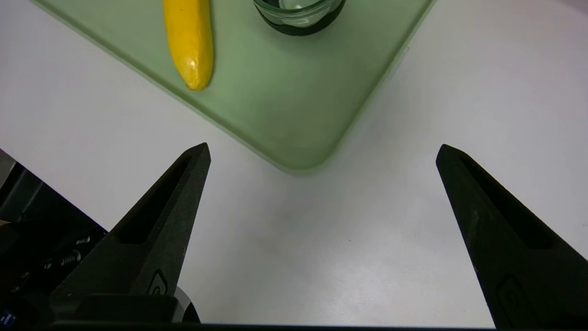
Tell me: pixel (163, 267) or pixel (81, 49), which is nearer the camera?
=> Looking at pixel (163, 267) and pixel (81, 49), the camera sits closer to pixel (163, 267).
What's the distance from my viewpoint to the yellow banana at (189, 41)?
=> By my estimate, the yellow banana at (189, 41) is 23.4cm from the camera.
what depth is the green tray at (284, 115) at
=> In camera coordinates, the green tray at (284, 115) has a depth of 25.7cm.
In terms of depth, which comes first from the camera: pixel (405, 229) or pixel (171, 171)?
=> Of pixel (405, 229) and pixel (171, 171), the lower depth value goes to pixel (171, 171).
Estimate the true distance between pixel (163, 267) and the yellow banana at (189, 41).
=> The distance separating pixel (163, 267) and the yellow banana at (189, 41) is roughly 20.6cm.
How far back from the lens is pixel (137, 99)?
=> The range from the camera to pixel (137, 99) is 27.5cm.
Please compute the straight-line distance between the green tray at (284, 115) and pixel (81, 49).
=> As the crow flies, the green tray at (284, 115) to pixel (81, 49) is 20.9cm.
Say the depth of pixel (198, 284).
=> The camera sees pixel (198, 284) at a depth of 26.7cm.
